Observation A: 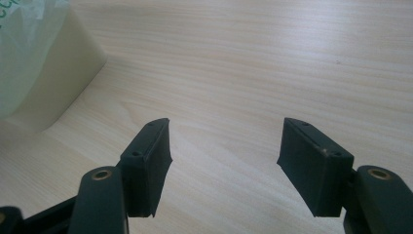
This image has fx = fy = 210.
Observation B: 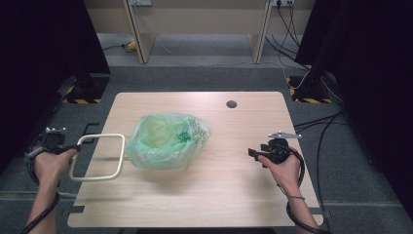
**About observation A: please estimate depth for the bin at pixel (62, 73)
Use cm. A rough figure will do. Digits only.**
24

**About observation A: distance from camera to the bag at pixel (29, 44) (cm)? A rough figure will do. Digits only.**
17

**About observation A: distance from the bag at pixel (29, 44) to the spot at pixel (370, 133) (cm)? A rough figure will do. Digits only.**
28

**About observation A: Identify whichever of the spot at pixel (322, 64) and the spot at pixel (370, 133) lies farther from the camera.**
spot at pixel (322, 64)

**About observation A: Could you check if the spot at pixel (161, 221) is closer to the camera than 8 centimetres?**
No

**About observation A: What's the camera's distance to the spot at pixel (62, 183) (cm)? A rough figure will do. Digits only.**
21

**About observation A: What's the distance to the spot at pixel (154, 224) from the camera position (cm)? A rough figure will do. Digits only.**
17

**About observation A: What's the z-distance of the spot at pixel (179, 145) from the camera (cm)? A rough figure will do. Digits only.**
20

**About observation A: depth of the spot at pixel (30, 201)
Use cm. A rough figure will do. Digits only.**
21

